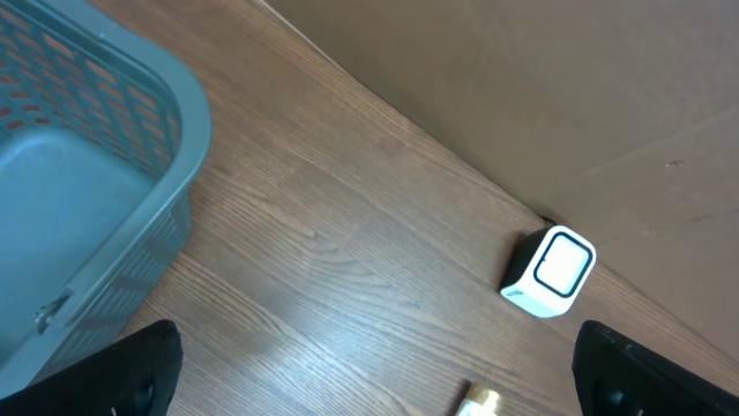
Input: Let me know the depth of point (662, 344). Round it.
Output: About 66 centimetres.
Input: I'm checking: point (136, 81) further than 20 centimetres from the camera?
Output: Yes
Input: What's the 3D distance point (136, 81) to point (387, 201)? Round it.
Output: Around 38 centimetres, point to point.
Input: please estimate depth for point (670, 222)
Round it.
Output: Looks like 53 centimetres.
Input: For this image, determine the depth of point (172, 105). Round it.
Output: That's 26 centimetres.
